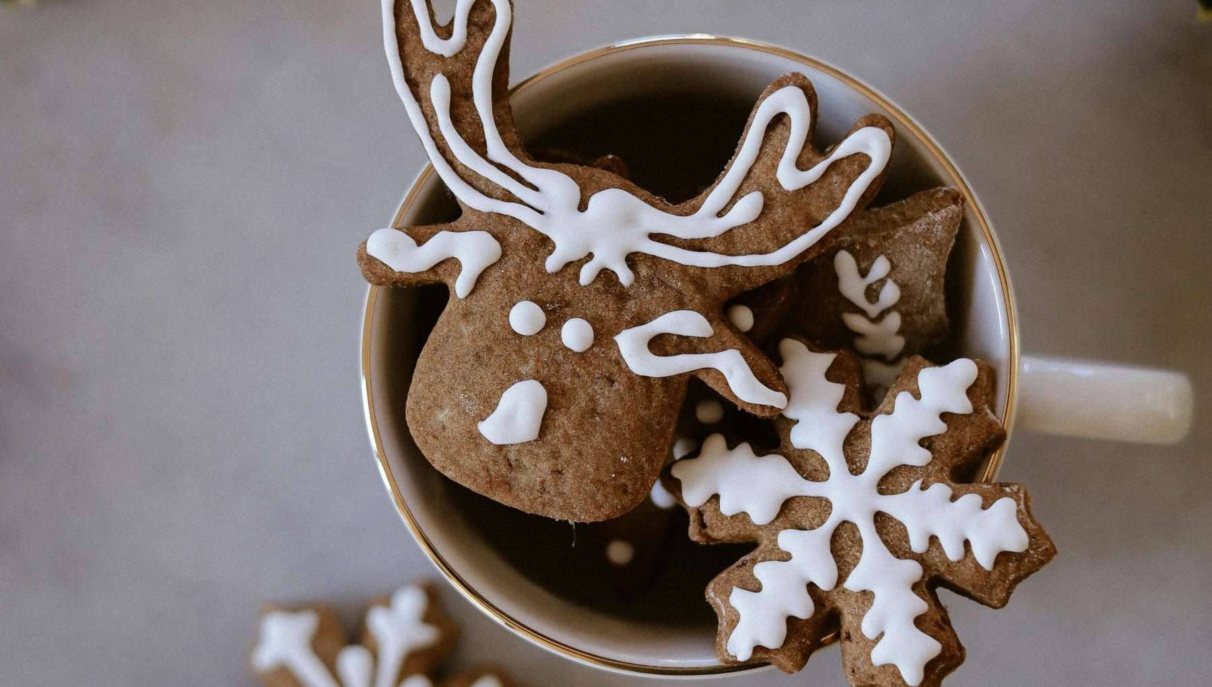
1. What is the distance between the mug rim located at (583,58) and the mug handle located at (1103,400), measured point to point?
0.091 m.
2. What is the distance between the small cookie piece located at (881,283) and the white mug located at (973,332), measured point to point?
0.015 m.
3. Does the small cookie piece located at (881,283) measure wider than 0.04 m across? Yes or no?
No.
4. Does the white mug located at (973,332) fit in 0.045 m of space side to side? Yes or no?
No.
